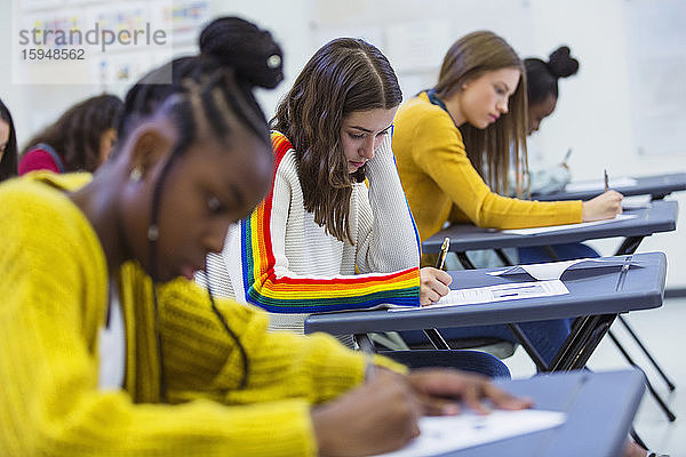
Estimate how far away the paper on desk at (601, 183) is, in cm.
371.6
